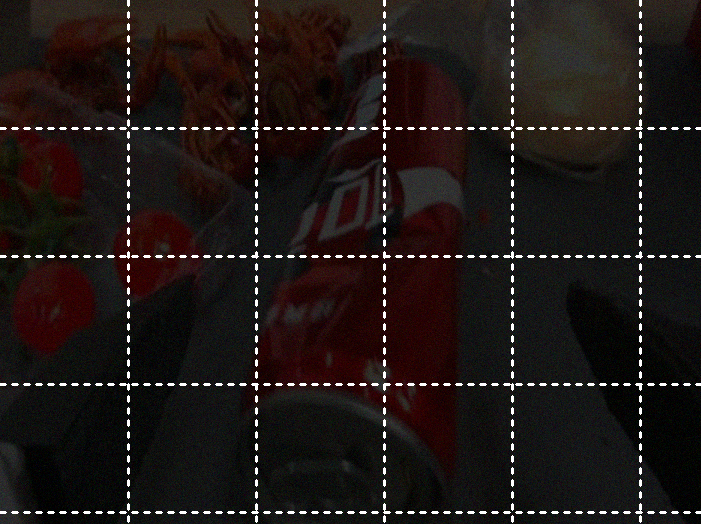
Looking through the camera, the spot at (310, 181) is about 24 cm away.
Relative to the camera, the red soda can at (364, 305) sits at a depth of 11 cm.
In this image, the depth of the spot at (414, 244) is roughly 13 cm.
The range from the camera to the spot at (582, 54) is 22 cm.
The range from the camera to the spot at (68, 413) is 7 cm.
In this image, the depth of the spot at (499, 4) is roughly 24 cm.
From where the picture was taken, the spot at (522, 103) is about 23 cm away.
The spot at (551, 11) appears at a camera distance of 23 cm.
